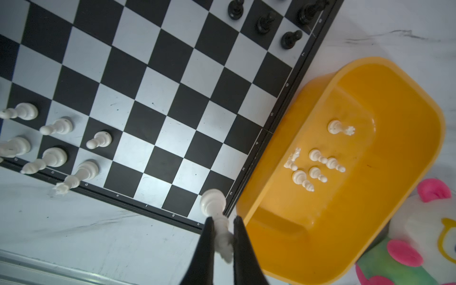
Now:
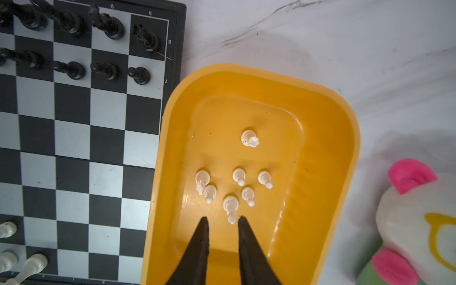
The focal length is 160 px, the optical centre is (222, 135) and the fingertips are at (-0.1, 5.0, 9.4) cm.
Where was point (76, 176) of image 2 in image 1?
[192, 109]
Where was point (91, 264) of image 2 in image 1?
[168, 195]
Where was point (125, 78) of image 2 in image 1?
[272, 36]
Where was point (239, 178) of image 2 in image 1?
[318, 157]
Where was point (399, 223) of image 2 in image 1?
[419, 221]
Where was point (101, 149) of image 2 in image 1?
[224, 92]
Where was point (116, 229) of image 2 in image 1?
[205, 170]
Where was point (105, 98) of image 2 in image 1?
[247, 47]
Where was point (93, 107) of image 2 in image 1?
[233, 51]
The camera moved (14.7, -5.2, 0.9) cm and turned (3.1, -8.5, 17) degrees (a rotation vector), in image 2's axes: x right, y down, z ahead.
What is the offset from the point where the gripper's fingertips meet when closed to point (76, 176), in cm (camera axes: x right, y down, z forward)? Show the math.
Match in image 1: (192, 109)
Lens distortion: small
Corrected for the turn = (192, 109) rotated by (-3.1, 8.5, -17) degrees = (211, 124)
Disparity in x = 211 - 76 = 135 px
Pixels from centre = 211 - 222 = -11 px
Depth = (focal length * move right - pixels from centre * move ahead) / disparity = (160 * 14.7 - (-11) * 0.9) / 135 = (2352 - (-9.9)) / 135 = 2361.9 / 135 = 17.5 cm
Right of the camera ≈ -16.0 cm
Down from the camera ≈ 4.2 cm
From the fingertips = (right, down, depth) - fingertips = (-16.0, 4.2, 17.5) - (-0.1, 5.0, 9.4) = (-15.9, -0.8, 8.1) cm
Between the fingers? no
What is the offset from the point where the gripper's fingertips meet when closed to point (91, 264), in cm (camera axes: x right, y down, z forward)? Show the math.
Match in image 1: (168, 195)
Lens distortion: small
Corrected for the turn = (168, 195) rotated by (-3.1, 8.5, -17) degrees = (213, 213)
Disparity in x = 213 - 91 = 122 px
Pixels from centre = 213 - 222 = -9 px
Depth = (focal length * move right - pixels from centre * move ahead) / disparity = (160 * 14.7 - (-9) * 0.9) / 122 = (2352 - (-8.1)) / 122 = 2360.1 / 122 = 19.3 cm
Right of the camera ≈ -15.9 cm
Down from the camera ≈ 14.8 cm
From the fingertips = (right, down, depth) - fingertips = (-15.9, 14.8, 19.3) - (-0.1, 5.0, 9.4) = (-15.8, 9.8, 9.9) cm
Between the fingers? no
